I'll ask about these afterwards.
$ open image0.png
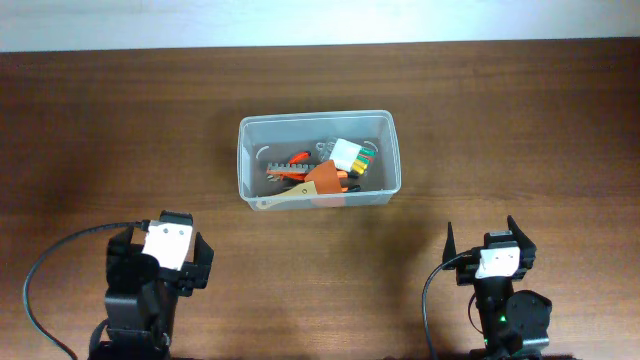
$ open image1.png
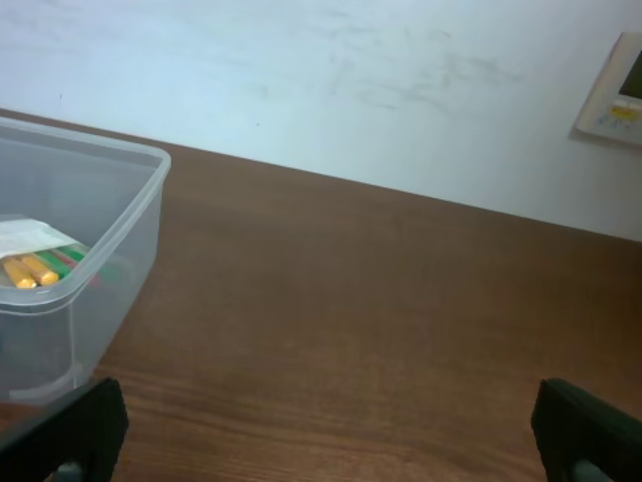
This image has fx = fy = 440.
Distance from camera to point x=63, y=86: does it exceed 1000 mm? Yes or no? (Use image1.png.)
No
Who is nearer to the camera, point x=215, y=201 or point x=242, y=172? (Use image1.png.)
That's point x=215, y=201.
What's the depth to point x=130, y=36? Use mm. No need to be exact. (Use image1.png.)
I'd estimate 543 mm.
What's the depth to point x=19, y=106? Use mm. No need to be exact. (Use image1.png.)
592 mm.
